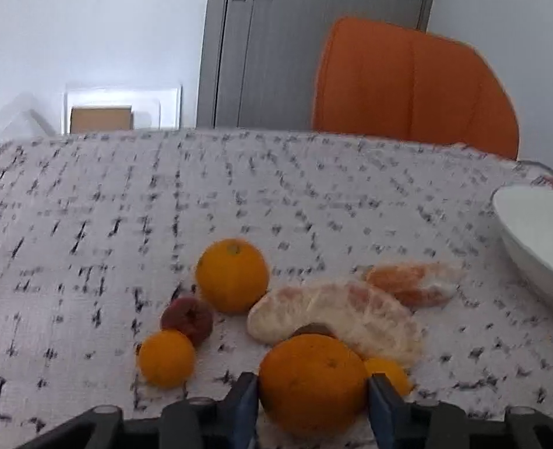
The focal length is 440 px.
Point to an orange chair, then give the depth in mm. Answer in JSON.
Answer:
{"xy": [412, 84], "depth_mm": 789}

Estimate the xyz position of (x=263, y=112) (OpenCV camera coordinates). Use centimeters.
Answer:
(-5.7, -44.0, 166.9)

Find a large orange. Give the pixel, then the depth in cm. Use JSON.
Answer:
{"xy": [312, 384], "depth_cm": 12.9}

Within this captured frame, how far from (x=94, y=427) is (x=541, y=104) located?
1284 millimetres

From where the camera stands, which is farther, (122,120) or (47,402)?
(122,120)

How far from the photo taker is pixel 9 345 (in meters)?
0.177

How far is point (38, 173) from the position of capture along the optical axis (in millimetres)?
351

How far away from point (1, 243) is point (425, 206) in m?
0.332

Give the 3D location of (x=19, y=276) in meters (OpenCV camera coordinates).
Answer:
(-0.150, 0.025, 0.219)

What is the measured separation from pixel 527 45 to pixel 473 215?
1.041 m

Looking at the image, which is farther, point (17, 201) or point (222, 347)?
point (17, 201)

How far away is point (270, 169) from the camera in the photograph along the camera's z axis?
386 millimetres

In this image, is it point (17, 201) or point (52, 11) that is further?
point (52, 11)

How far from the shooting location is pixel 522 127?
1.109 metres

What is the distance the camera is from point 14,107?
4.725 ft

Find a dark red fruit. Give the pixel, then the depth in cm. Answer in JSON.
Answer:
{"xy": [187, 318], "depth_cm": 18.9}

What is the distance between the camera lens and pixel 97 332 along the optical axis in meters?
0.195

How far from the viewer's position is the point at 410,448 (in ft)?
0.287

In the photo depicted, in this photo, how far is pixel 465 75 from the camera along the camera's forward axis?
2.603ft

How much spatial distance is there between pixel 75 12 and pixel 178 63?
0.457 m
